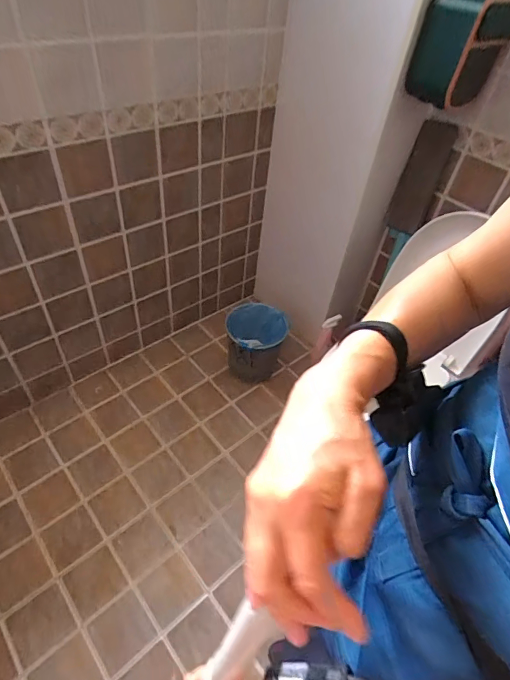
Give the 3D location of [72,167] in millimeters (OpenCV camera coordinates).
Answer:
(-515, -486, 1132)

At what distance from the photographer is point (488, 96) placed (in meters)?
1.055

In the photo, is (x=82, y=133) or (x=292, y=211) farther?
(x=292, y=211)

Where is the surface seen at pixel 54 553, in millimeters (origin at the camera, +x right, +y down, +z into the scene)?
(-556, 592, 1117)

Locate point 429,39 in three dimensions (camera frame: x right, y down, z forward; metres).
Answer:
(0.408, -0.704, 0.943)

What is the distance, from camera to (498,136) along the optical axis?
108.2cm

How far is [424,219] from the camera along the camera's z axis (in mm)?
1348

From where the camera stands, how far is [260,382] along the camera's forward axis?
157.4 centimetres

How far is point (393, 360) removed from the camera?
30.5 centimetres

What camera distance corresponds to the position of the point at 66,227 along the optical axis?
114.0 centimetres

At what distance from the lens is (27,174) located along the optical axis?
1043mm

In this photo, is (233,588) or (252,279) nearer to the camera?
(233,588)

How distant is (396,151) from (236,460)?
1.117 meters

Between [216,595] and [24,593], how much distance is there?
0.502 meters

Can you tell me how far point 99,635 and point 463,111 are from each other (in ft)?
5.436

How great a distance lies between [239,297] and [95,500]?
0.995 m

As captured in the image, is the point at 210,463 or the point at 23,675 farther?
the point at 210,463

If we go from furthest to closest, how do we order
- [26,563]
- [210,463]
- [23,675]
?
[210,463] → [26,563] → [23,675]

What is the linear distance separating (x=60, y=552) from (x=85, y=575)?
0.115 m

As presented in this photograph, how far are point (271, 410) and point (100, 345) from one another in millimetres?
671

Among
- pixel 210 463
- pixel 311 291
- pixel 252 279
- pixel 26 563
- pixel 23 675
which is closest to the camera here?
pixel 23 675

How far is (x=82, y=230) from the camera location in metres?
1.190

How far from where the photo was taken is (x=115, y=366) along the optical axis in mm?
1558
